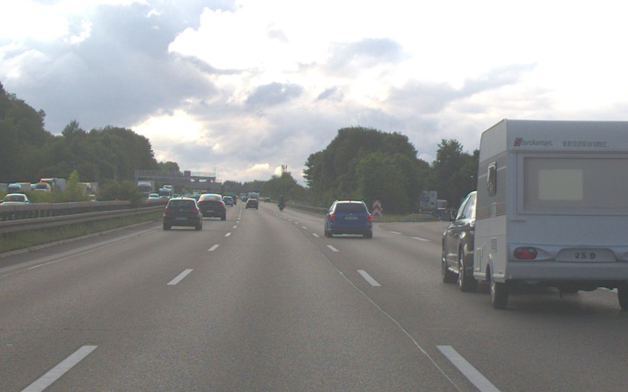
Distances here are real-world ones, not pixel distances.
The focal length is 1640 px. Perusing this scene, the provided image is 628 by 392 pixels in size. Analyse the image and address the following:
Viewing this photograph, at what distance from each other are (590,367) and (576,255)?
4.66 meters

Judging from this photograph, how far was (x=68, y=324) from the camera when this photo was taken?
19204mm

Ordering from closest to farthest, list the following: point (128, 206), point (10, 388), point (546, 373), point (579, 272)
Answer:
1. point (10, 388)
2. point (546, 373)
3. point (579, 272)
4. point (128, 206)

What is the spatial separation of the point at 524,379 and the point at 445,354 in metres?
2.13

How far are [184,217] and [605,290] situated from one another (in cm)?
5147

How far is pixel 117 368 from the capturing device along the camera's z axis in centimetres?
1449

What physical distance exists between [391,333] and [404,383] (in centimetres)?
489

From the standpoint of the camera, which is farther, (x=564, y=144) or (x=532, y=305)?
(x=532, y=305)

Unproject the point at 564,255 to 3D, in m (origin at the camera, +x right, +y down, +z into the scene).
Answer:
(2.96, 0.70, 19.37)

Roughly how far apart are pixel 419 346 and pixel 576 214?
3677 mm

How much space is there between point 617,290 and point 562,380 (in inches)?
287

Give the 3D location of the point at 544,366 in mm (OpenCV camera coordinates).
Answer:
(2076, 1532, 14765)

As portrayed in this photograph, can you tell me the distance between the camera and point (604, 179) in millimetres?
19548

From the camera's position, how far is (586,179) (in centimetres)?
1957

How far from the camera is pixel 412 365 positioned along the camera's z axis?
14.8 m

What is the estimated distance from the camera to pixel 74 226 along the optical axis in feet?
178

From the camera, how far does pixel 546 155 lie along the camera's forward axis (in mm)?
19450

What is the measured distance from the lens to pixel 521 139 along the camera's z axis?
20.6 m

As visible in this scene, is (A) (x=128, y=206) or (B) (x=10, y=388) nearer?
(B) (x=10, y=388)

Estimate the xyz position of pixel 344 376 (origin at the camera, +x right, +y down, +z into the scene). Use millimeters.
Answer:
(258, 1530, 13950)

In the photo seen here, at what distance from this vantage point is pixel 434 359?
15338 millimetres

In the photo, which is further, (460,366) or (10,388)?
(460,366)

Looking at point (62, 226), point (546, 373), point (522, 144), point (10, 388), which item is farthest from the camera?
point (62, 226)
